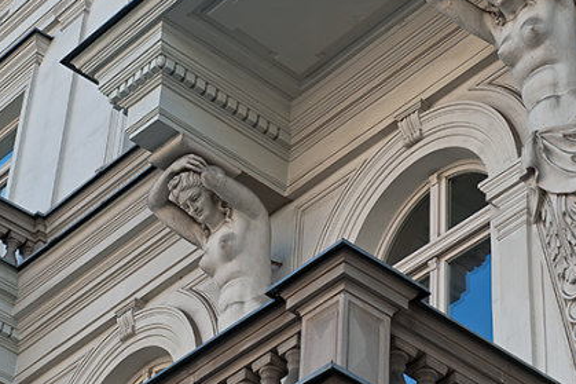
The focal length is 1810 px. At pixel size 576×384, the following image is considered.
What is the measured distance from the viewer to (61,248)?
1581cm

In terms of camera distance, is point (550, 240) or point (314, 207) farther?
point (314, 207)

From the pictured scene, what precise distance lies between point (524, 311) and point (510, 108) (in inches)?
69.0

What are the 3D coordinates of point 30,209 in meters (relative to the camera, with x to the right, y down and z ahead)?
(-2.53, 0.18, 17.90)

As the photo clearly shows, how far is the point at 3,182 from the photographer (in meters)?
19.7

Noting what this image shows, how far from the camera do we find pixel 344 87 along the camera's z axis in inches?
532

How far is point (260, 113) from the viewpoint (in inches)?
545

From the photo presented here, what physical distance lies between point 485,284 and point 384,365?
3.30m

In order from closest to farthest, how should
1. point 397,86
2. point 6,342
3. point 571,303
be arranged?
point 571,303 < point 397,86 < point 6,342

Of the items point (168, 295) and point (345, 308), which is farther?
point (168, 295)

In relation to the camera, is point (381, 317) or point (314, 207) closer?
point (381, 317)

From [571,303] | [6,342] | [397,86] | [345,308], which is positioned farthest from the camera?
[6,342]

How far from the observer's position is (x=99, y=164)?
1733cm

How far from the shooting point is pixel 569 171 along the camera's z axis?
35.1ft

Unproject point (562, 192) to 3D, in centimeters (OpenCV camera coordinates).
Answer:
(162, 0, 1069)

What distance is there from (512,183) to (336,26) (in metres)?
2.49

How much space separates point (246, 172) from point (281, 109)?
71 centimetres

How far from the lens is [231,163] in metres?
13.5

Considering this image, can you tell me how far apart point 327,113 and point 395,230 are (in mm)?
1247

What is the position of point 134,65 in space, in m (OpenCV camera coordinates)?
(-1.15, -0.95, 13.56)

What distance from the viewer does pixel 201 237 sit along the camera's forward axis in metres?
13.4

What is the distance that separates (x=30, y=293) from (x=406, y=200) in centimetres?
444

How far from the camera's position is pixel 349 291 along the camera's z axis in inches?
339
